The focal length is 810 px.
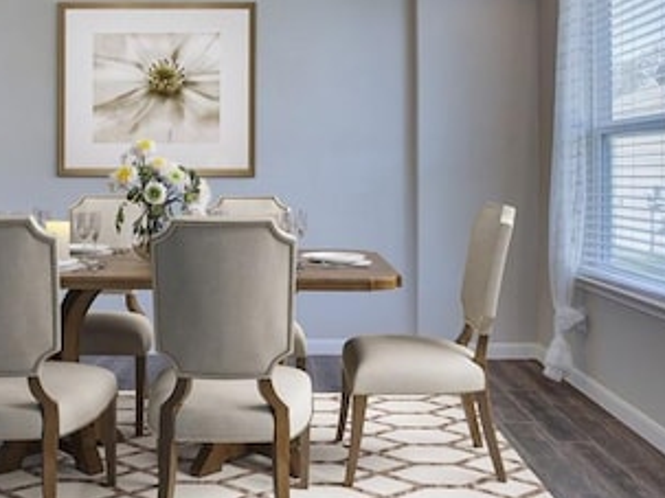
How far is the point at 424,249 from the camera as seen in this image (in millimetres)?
4911

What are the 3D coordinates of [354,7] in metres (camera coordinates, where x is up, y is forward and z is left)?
(1.47, 4.88, -0.13)

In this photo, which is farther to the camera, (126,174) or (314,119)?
(314,119)

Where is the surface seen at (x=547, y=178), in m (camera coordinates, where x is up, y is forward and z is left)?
(0.41, 4.78, -1.22)

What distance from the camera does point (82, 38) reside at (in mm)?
4740

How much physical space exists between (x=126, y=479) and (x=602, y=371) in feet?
7.51

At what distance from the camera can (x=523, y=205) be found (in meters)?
4.89

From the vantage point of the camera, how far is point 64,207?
4821 millimetres

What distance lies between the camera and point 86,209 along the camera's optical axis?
3882 mm

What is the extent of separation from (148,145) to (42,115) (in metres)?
2.26

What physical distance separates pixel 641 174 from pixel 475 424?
1.40 meters

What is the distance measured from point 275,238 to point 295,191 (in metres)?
2.82

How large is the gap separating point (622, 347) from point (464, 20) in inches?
83.7

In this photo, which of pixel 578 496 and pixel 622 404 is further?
pixel 622 404

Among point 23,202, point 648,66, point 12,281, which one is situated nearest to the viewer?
point 12,281

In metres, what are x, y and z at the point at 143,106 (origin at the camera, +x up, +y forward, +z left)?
(0.87, 4.81, 1.15)

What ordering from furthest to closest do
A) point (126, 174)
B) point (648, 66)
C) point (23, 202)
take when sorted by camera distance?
point (23, 202) > point (648, 66) > point (126, 174)

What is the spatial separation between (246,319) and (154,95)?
3.00m

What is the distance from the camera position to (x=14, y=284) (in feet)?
6.91

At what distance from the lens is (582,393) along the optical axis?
13.6 ft

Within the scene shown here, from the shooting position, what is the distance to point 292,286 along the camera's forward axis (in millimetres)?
2206

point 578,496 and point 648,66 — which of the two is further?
point 648,66

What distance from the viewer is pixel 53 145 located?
15.7ft
